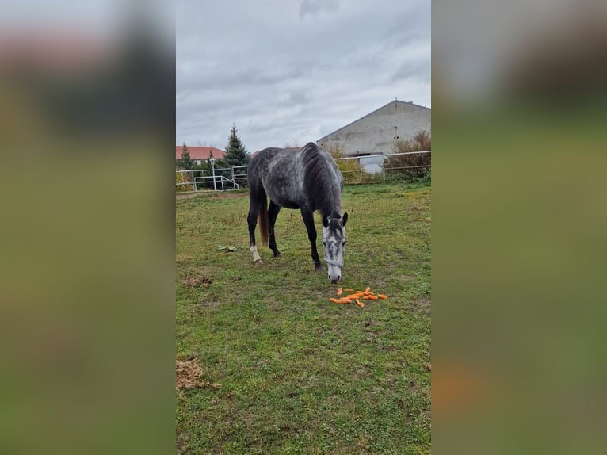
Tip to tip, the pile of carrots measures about 0.64m.
